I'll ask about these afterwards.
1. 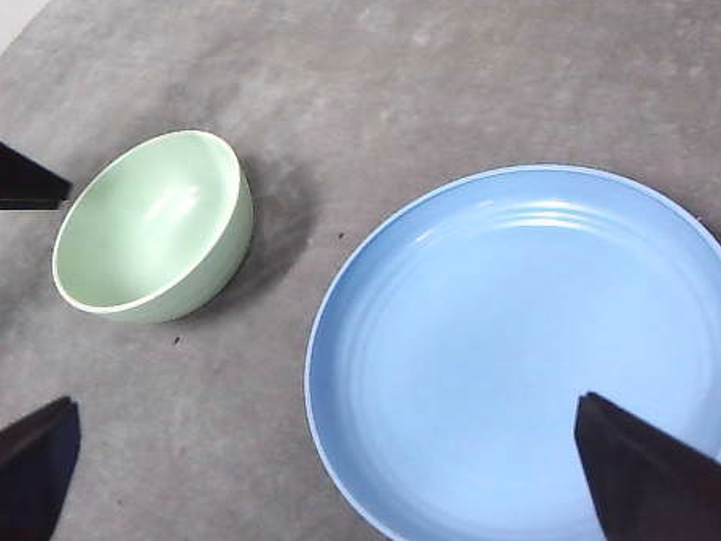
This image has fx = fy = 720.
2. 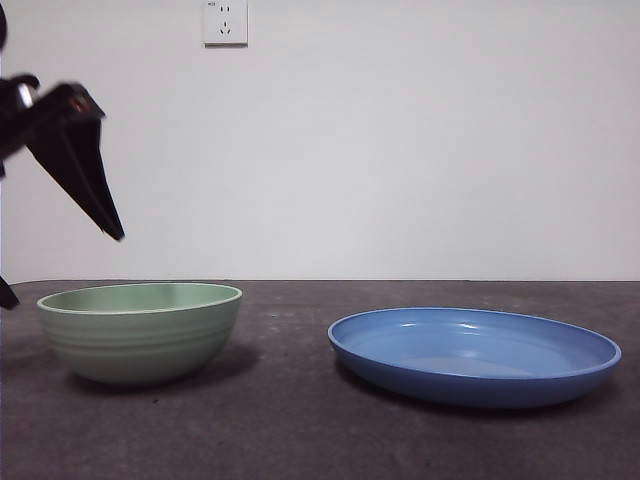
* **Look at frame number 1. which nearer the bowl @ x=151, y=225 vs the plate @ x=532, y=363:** the plate
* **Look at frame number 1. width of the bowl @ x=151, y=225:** 0.14m
